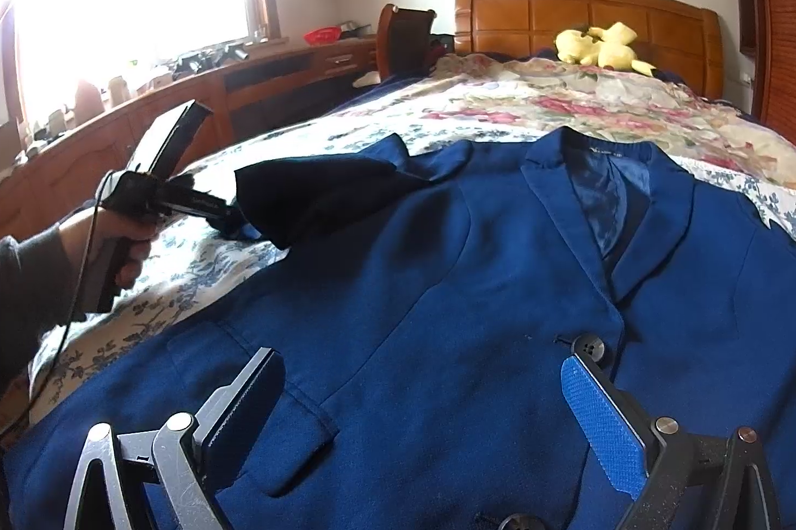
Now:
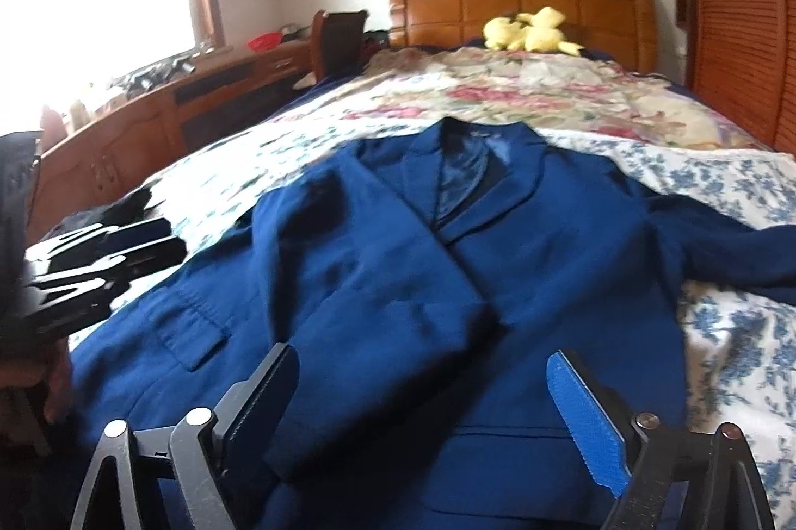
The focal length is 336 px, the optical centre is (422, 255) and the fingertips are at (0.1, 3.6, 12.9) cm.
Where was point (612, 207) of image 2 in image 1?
[781, 259]
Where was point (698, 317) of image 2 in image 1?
out of view
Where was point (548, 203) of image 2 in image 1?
[708, 245]
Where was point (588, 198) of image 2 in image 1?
[759, 246]
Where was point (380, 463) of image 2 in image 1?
out of view
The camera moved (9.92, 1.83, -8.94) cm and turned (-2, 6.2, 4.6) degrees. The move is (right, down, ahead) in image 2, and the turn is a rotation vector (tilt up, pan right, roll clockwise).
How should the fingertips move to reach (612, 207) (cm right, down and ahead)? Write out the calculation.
Match in image 1: (781, 259)
Lens distortion: too large to triangulate
Depth ≈ 27.8 cm
Right of the camera ≈ 17.9 cm
Down from the camera ≈ -4.5 cm
Offset = (right, down, depth) - fingertips = (17.9, -4.5, 27.8) - (0.1, 3.6, 12.9) = (17.8, -8.1, 14.9) cm
Would closing now pinch that exact spot? no
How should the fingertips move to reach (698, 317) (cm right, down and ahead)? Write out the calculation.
Match in image 1: out of view, so can't triangulate
Depth ≈ 20.0 cm
Right of the camera ≈ 22.3 cm
Down from the camera ≈ 5.0 cm
Offset = (right, down, depth) - fingertips = (22.3, 5.0, 20.0) - (0.1, 3.6, 12.9) = (22.2, 1.4, 7.1) cm
Would closing now pinch that exact spot? no
